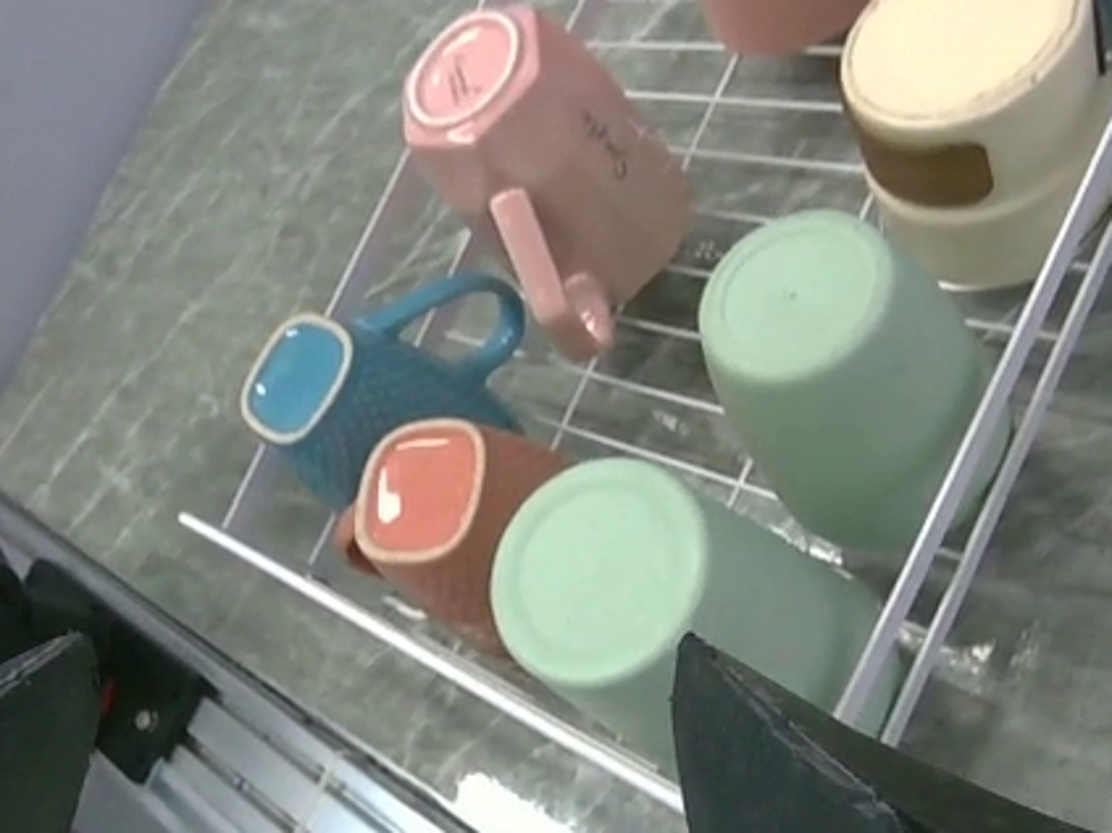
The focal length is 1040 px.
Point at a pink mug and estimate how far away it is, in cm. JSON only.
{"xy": [527, 135], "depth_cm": 36.1}
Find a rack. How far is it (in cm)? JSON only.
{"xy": [758, 130], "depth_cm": 47.8}
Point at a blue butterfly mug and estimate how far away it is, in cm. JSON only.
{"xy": [332, 384], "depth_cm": 37.1}
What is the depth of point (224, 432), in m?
0.64
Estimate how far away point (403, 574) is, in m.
0.33
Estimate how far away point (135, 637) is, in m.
0.61
